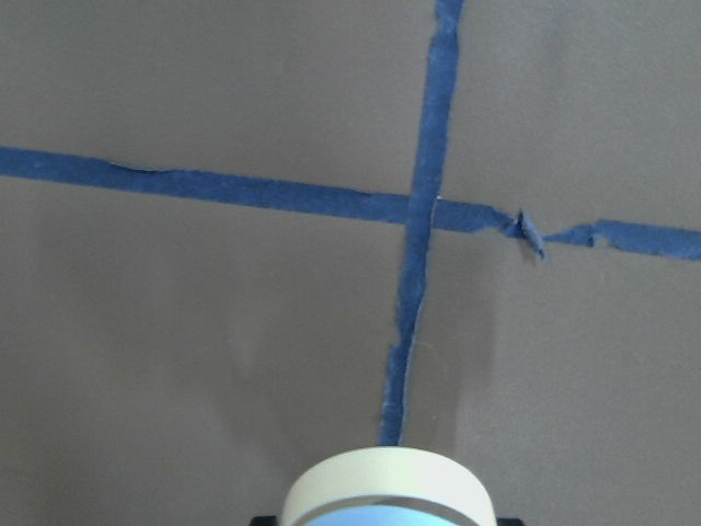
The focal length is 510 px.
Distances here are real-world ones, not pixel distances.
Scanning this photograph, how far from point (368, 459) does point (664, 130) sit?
5.51 inches

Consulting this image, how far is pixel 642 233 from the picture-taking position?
0.556 feet

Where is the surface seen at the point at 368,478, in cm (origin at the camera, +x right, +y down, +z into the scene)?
(0.4, 5.1, 12.2)

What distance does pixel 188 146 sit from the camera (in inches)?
6.77

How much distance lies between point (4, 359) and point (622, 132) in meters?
0.228

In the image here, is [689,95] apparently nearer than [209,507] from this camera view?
Yes

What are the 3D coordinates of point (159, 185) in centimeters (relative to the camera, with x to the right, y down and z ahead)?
(-6.5, -2.7, 17.4)

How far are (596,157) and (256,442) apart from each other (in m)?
0.152

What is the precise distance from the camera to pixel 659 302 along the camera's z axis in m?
0.172

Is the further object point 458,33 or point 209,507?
point 209,507

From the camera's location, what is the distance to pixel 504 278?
0.173 metres

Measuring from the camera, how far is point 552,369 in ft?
0.577

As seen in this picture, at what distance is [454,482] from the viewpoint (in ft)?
0.413

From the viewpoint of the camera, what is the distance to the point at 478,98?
0.167 metres

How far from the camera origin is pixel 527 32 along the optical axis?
16.4 centimetres

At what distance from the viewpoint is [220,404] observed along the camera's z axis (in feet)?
0.596

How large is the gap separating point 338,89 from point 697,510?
193mm

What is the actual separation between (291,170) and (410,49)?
55 millimetres

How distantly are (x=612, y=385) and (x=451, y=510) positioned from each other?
8.8cm

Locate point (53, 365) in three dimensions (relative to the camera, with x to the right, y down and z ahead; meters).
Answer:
(-0.107, 0.036, 0.182)
